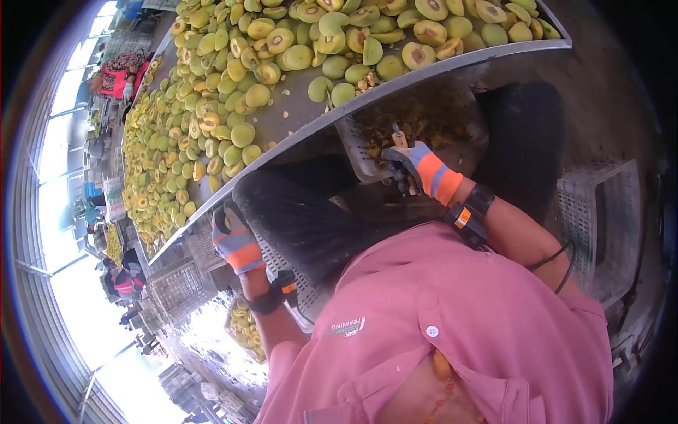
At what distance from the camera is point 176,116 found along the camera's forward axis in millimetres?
577

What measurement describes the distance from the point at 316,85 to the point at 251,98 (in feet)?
0.545

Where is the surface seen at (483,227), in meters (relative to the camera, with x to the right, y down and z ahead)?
(0.201, 0.004, 0.267)

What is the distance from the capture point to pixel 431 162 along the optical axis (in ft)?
1.009

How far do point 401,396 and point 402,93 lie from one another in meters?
0.653

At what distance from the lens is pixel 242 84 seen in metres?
0.419

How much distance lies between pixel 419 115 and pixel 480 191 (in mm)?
381

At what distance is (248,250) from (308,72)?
39.0 centimetres

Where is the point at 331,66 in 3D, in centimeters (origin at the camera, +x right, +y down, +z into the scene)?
(-2.4, -30.7, 34.0)

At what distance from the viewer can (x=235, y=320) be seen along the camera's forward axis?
40.76 inches

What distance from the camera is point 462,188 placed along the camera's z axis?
289 millimetres

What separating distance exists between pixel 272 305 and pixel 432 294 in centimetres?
27.9

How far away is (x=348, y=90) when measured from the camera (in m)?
0.345

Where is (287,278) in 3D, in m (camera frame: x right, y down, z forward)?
(-0.105, 0.099, 0.381)

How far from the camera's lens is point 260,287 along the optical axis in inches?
13.24

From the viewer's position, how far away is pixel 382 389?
130mm

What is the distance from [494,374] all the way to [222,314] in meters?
2.325

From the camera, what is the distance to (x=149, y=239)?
105.4 cm
